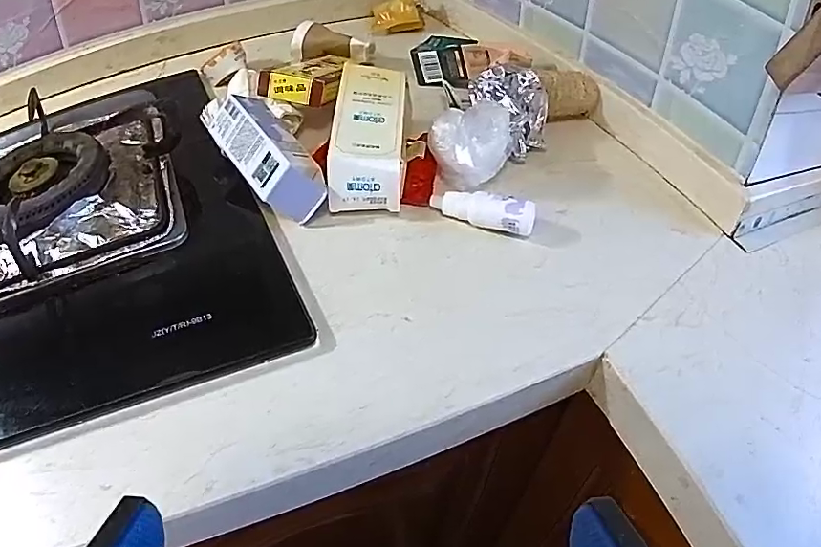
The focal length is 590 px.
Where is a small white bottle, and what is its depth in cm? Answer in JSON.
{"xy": [485, 211], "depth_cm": 37.6}
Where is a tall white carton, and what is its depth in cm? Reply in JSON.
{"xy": [364, 137], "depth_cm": 38.5}
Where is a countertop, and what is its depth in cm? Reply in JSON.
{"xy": [457, 322], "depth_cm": 33.8}
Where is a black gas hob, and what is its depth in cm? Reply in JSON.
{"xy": [54, 275], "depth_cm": 35.0}
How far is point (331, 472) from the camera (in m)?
0.292
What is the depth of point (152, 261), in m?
0.365
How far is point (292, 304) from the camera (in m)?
0.343
